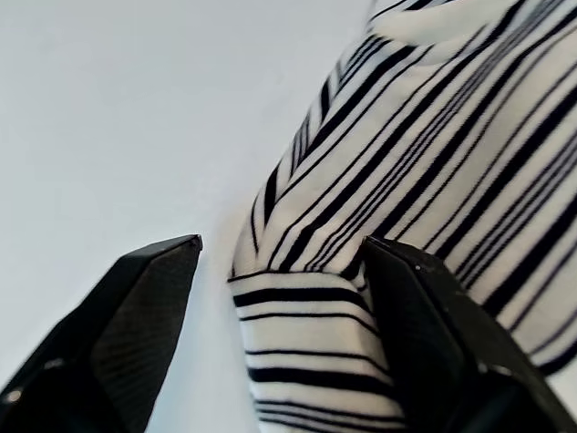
<question>Estimate depth: point (370,146). In millimeters, please. Roughly is fine.</question>
<answer>108 millimeters</answer>
<question>Does point (374,230) sit beyond the 60 millimeters mark from the camera? (Y/N)</question>
<answer>Y</answer>
<question>Point (211,284) — depth (millimeters)? Roughly is fine.</question>
<answer>95 millimeters</answer>
